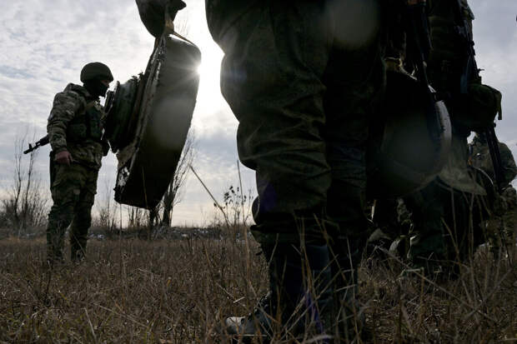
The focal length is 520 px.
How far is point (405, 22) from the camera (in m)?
2.30
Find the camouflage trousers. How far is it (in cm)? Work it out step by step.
Position in the image: (70, 208)
Edges: (62, 259), (76, 163)
Size in the image = sqrt((76 - 62)^2 + (259 - 163)^2) = 97 px
Physical size ≈ 83.0 cm
Distance from the camera = focal length * physical size / size in the image = 520 * 83.0 / 97 = 444.9 cm
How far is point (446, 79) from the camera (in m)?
3.17
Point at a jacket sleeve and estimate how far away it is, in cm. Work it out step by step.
Position in the image: (62, 118)
Edges: (52, 150), (70, 92)
Size in the image = sqrt((70 - 52)^2 + (150 - 92)^2) = 61 px
Physical size ≈ 52.0 cm
Distance from the camera = focal length * physical size / size in the image = 520 * 52.0 / 61 = 443.3 cm
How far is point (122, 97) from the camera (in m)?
2.46
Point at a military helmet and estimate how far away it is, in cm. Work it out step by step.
Position in the image: (96, 72)
Edges: (81, 72), (112, 74)
Size in the image = sqrt((112 - 81)^2 + (74 - 72)^2) = 31 px
Physical size ≈ 28.7 cm
Distance from the camera = focal length * physical size / size in the image = 520 * 28.7 / 31 = 481.4 cm
